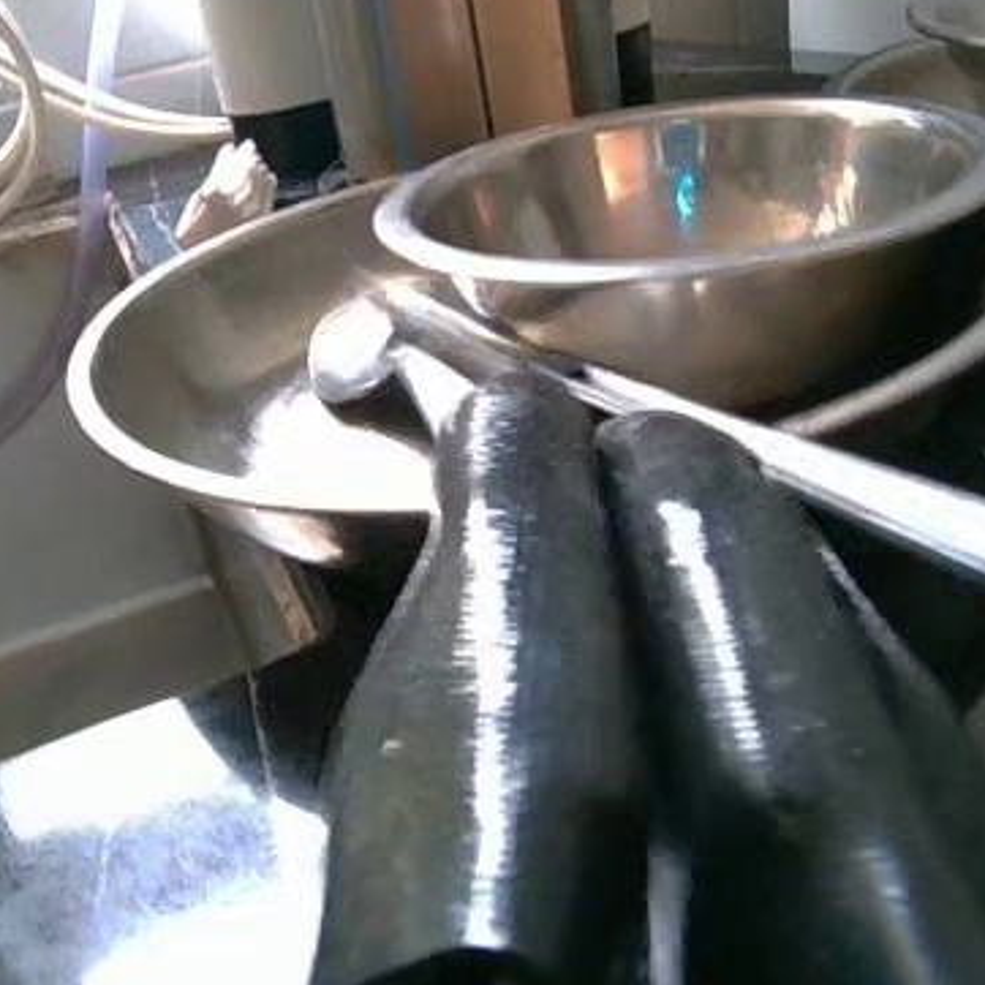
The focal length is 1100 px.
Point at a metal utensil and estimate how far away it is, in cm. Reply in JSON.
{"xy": [613, 229], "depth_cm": 26.0}
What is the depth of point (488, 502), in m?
0.07
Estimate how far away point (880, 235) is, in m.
0.18
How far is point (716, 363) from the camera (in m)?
0.19
